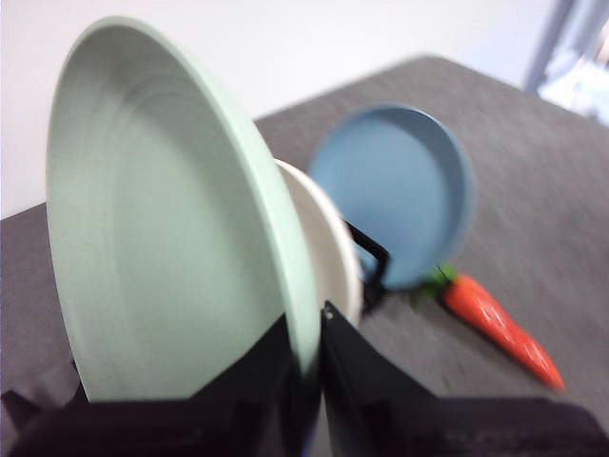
| nearer to lens (pixel x=1, y=262 / pixel x=67, y=221) | Pixel x=67, y=221. |
| extra camera distance pixel x=403, y=222 compared to the plate seen at x=162, y=220 | 0.286 m. |
| farther one between pixel x=306, y=280 and pixel x=118, y=247 | Pixel x=118, y=247. |
| closest to lens, pixel x=101, y=46 or pixel x=370, y=294 | Pixel x=101, y=46. |
